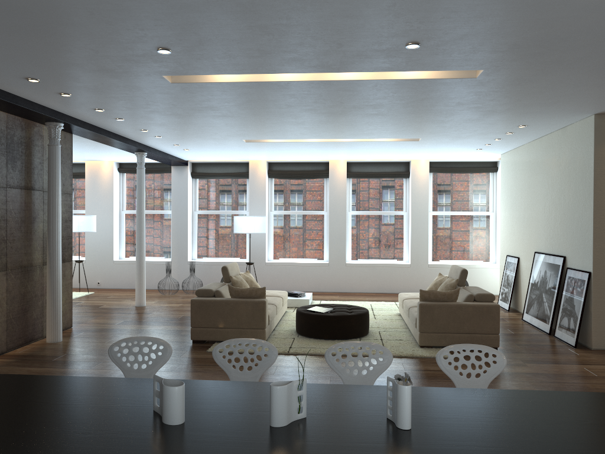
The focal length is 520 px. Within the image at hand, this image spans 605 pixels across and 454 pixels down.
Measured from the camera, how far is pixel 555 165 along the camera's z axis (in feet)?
25.9

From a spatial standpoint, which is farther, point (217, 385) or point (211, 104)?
point (211, 104)

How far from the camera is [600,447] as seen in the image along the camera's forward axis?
2058mm

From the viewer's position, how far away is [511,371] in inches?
224

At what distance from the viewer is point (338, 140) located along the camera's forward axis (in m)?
9.06

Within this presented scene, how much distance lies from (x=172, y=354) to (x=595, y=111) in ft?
19.6

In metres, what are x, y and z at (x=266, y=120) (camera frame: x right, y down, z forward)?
(-0.50, -1.46, 7.22)

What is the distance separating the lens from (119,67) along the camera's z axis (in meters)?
4.73

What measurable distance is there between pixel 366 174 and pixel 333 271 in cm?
235

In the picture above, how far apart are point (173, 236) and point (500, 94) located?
8517 millimetres

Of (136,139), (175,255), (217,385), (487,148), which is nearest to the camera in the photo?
(217,385)

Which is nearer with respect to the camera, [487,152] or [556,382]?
[556,382]

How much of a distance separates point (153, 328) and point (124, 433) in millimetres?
5915

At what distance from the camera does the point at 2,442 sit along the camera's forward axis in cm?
207

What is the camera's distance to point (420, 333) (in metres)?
6.64

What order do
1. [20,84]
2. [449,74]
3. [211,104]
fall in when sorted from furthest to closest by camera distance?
[211,104], [20,84], [449,74]

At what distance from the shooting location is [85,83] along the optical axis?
5285 mm

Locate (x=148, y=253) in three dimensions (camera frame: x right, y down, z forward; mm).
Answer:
(-3723, 634, 12627)

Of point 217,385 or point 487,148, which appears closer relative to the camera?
point 217,385

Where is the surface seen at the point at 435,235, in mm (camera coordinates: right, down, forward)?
(3069, 197, 12067)

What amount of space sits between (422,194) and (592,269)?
534cm

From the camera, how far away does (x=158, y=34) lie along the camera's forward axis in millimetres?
3899

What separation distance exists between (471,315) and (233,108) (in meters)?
3.93
